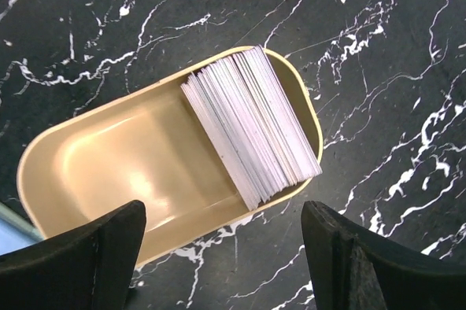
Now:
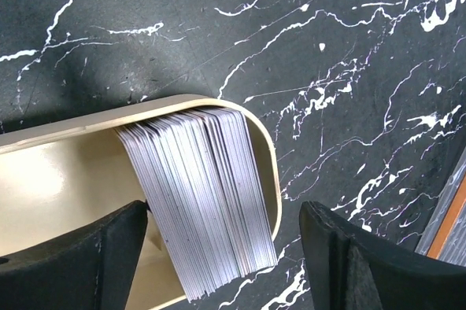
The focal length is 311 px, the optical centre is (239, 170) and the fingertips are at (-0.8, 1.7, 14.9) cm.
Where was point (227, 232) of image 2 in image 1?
[268, 143]
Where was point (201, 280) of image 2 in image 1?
[255, 188]
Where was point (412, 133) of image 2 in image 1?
out of view
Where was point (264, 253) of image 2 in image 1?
[307, 161]
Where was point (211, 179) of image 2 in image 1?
[246, 100]
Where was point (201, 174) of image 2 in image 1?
[238, 97]
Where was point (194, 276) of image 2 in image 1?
[248, 184]
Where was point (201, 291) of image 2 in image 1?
[257, 198]
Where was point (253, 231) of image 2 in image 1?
[293, 142]
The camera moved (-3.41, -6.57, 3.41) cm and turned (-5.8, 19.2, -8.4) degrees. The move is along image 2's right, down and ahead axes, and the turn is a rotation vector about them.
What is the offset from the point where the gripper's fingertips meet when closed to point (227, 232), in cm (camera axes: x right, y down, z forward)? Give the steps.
Same point in image 1: (268, 143)
Lens distortion: small
Without the rotation = (268, 143) rotated by (5.8, -19.2, 8.4) degrees = (168, 107)
Disparity in y = 107 - 232 = -125 px
Pixels from centre = 107 - 170 = -63 px
Depth = (focal length × move down - pixels from centre × move ahead) / disparity = (311 × (-6.57) - (-63) × 3.41) / (-125) = (-2043.27 - (-214.83)) / (-125) = -1828.44 / (-125) = 14.6 cm
Right of the camera = (x - centre x) × depth / focal length = (227 - 239) × 14.6 / 311 = -0.6 cm
Down from the camera = (y - centre y) × depth / focal length = (232 - 170) × 14.6 / 311 = 2.9 cm
From the fingertips = (right, down, depth) - fingertips = (-0.6, 2.9, 14.6) - (-0.8, 1.7, 14.9) = (0.2, 1.2, -0.3) cm
Would closing now pinch that exact spot? yes
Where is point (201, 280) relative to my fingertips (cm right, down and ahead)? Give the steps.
Same point in image 1: (255, 188)
Lens distortion: small
Without the rotation = (255, 188) rotated by (5.8, -19.2, 8.4) degrees = (148, 151)
Disparity in y = 151 - 280 = -129 px
Pixels from centre = 151 - 170 = -19 px
Depth = (focal length × move down - pixels from centre × move ahead) / disparity = (311 × (-6.57) - (-19) × 3.41) / (-129) = (-2043.27 - (-64.79)) / (-129) = -1978.48 / (-129) = 15.3 cm
Right of the camera = (x - centre x) × depth / focal length = (201 - 239) × 15.3 / 311 = -1.9 cm
Down from the camera = (y - centre y) × depth / focal length = (280 - 170) × 15.3 / 311 = 5.4 cm
From the fingertips = (right, down, depth) - fingertips = (-1.9, 5.4, 15.3) - (-0.8, 1.7, 14.9) = (-1.1, 3.7, 0.4) cm
Would closing now pinch that exact spot? no
